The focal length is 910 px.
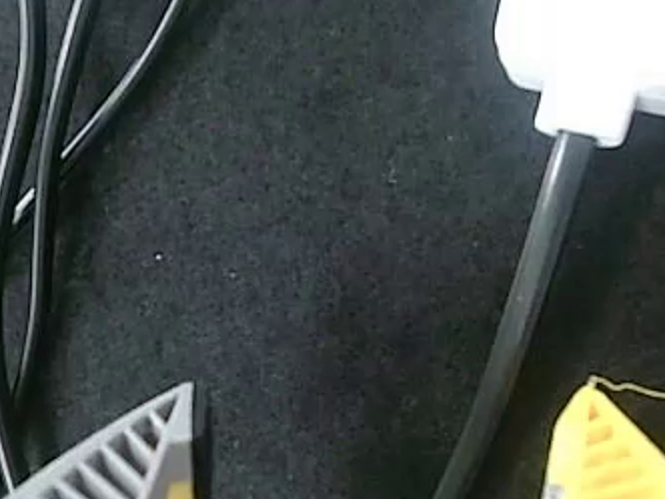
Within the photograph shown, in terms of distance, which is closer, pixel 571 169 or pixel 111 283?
pixel 571 169

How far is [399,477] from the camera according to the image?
0.142m

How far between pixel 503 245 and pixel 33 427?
0.088 m

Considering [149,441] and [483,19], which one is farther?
[483,19]

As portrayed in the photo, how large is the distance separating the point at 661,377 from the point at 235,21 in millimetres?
91

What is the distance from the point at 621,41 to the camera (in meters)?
0.127

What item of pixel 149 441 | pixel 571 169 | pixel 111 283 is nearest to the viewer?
pixel 149 441

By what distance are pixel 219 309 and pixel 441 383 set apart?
0.039 m

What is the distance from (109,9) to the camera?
0.168 meters

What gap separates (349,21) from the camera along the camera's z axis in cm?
15.5

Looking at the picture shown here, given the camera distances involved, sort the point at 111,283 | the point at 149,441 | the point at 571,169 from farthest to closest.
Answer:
the point at 111,283, the point at 571,169, the point at 149,441

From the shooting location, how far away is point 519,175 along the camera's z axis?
144 millimetres

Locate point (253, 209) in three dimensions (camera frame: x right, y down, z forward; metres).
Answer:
(-0.013, -0.007, 0.155)

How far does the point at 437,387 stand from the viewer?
0.468ft

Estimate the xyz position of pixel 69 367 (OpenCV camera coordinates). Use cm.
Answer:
(-4.7, 2.1, 16.0)

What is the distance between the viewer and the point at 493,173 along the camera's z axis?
14.5cm

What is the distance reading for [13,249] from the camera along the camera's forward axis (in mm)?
164

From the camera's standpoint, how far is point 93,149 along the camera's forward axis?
16.4 centimetres

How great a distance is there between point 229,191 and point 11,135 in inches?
1.61

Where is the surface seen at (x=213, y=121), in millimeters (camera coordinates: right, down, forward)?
(-21, -23, 159)

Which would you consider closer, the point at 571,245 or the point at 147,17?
the point at 571,245

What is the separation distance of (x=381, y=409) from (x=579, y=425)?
3.4cm
